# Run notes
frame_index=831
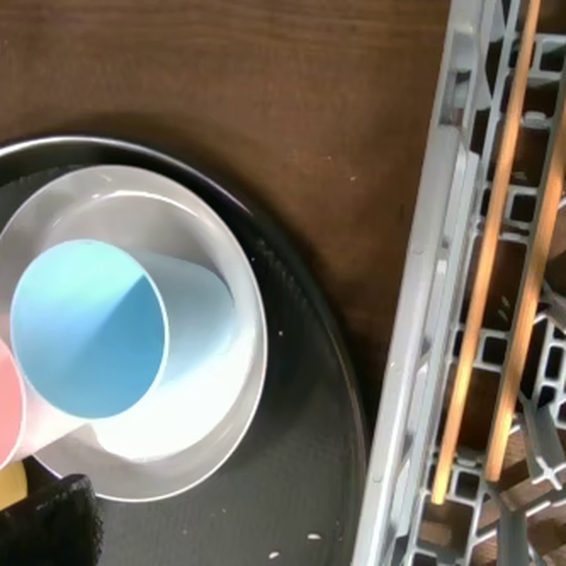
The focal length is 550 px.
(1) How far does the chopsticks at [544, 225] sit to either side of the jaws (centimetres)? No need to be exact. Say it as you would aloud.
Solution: Right by eight centimetres.
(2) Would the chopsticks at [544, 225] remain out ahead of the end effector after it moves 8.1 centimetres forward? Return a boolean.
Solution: True
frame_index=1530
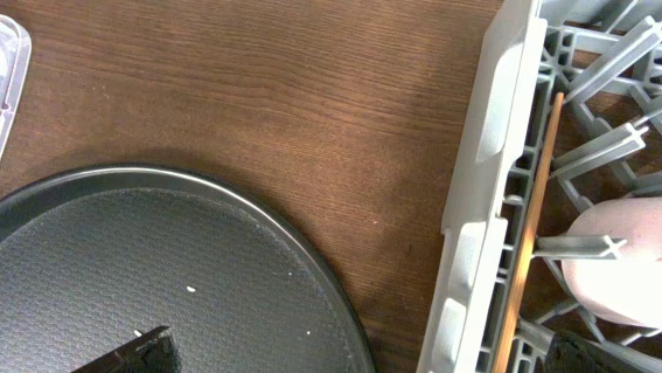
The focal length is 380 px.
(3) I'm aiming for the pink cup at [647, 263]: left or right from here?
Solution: Right.
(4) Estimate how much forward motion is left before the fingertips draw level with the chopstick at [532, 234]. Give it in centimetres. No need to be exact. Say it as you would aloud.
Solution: Fourteen centimetres.
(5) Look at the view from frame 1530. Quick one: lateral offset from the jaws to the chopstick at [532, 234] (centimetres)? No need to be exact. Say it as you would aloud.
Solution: Right by eleven centimetres.
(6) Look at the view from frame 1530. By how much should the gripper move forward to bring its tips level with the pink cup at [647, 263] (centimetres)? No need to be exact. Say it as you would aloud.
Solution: Seven centimetres.
